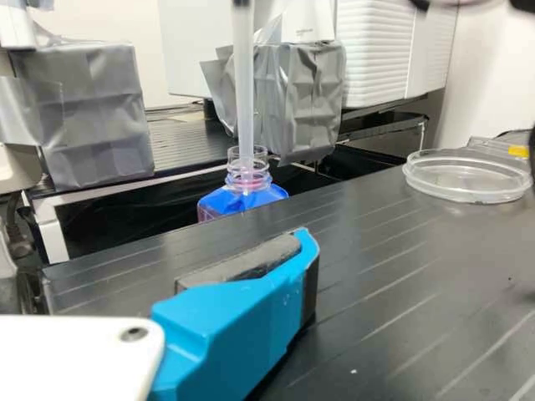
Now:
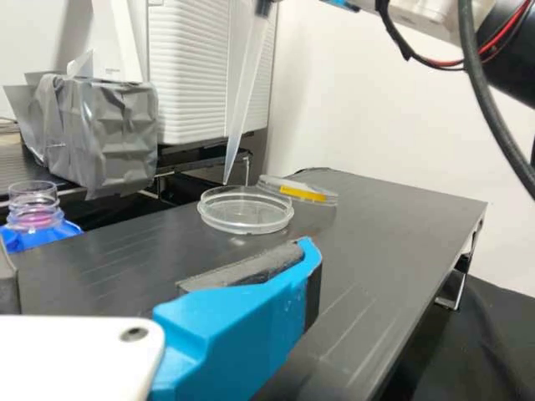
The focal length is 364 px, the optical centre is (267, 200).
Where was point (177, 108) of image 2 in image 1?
[363, 66]
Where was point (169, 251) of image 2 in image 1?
[391, 217]
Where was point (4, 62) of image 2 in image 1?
[194, 42]
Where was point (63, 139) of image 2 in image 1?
[256, 108]
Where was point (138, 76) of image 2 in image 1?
[330, 33]
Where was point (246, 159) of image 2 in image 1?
[421, 124]
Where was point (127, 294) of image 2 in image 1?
[370, 259]
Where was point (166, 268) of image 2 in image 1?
[398, 235]
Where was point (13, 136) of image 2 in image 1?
[196, 114]
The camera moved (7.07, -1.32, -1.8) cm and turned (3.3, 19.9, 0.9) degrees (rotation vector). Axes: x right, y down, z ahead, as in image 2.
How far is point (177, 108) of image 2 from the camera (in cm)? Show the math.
In image 1: (363, 66)
Lens distortion: small
Corrected for the turn = (363, 66) rotated by (-3.3, -19.9, -0.9) degrees = (232, 92)
Parallax in x = 232 - 177 = 55 px
Pixels from centre = 232 - 267 = -35 px
Depth = (focal length × move right - pixels from centre × move ahead) / parallax = (364 × 7.07 - (-35) × (-1.8)) / 55 = (2573.48 - 63) / 55 = 2510.48 / 55 = 45.6 cm
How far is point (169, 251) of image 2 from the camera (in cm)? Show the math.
In image 1: (391, 217)
Lens distortion: small
Corrected for the turn = (391, 217) rotated by (-3.3, -19.9, -0.9) degrees = (261, 236)
Parallax in x = 261 - 169 = 92 px
Pixels from centre = 261 - 267 = -6 px
Depth = (focal length × move right - pixels from centre × move ahead) / parallax = (364 × 7.07 - (-6) × (-1.8)) / 92 = (2573.48 - 10.8) / 92 = 2562.68 / 92 = 27.9 cm
